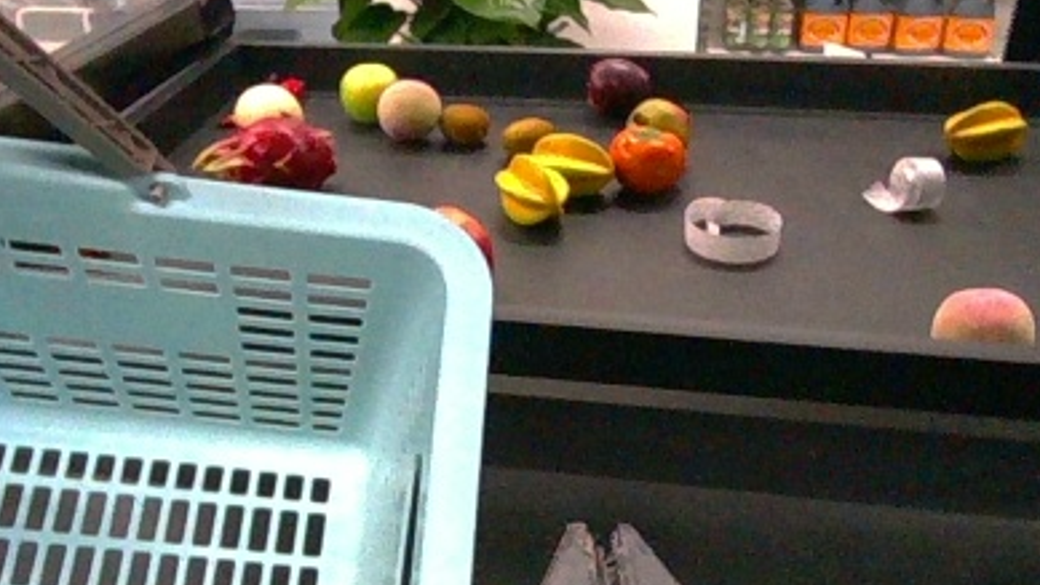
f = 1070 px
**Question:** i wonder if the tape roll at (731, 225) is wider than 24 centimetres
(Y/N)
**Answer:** N

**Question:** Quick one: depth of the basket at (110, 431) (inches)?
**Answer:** about 21.6 inches

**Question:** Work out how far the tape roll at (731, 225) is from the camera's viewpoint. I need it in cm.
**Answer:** about 110.4 centimetres

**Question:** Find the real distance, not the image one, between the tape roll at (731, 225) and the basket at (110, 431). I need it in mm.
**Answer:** about 728 millimetres

